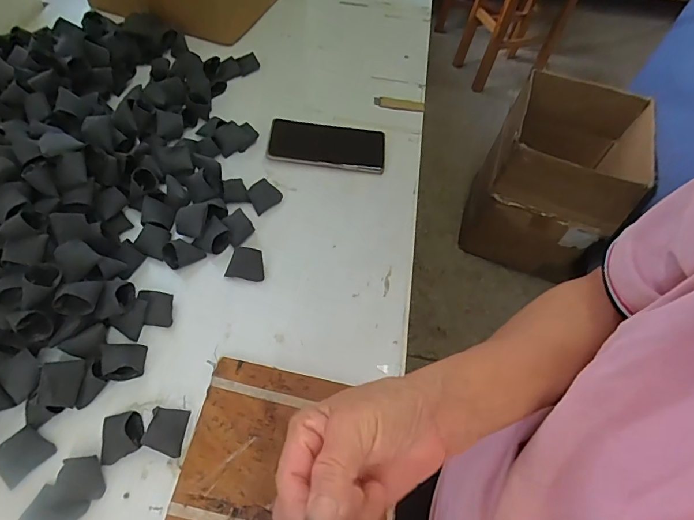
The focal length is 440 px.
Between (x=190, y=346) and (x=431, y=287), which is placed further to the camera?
(x=431, y=287)

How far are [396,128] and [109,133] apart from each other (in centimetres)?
39.2

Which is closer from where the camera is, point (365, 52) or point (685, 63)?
point (365, 52)

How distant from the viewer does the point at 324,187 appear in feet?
1.919

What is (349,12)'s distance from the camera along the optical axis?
83.7 cm

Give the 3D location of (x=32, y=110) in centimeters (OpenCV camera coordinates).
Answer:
(-39.7, -18.8, 51.7)

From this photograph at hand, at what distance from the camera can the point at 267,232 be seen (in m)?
0.532

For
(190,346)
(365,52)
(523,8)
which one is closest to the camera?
(190,346)

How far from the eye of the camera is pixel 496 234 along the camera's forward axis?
1.359 metres

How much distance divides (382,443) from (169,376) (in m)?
0.267

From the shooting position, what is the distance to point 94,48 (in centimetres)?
60.0

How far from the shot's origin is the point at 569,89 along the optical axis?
1.264 metres

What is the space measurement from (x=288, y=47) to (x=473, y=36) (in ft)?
4.467

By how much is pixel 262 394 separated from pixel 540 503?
23.6cm

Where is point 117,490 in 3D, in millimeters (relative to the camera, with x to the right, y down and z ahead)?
(-197, 198, 360)

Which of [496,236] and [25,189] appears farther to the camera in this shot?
[496,236]

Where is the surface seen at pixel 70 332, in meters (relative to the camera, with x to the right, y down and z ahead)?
(-0.264, 0.070, 0.394)

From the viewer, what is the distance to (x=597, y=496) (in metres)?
0.261

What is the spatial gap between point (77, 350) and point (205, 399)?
0.440 feet

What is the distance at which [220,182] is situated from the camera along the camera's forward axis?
1.769ft

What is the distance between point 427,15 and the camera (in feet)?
2.713

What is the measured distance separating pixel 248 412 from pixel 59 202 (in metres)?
0.305

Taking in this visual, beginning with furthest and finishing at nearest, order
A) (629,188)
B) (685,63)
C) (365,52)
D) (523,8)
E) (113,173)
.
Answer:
(523,8) > (685,63) > (629,188) > (365,52) > (113,173)
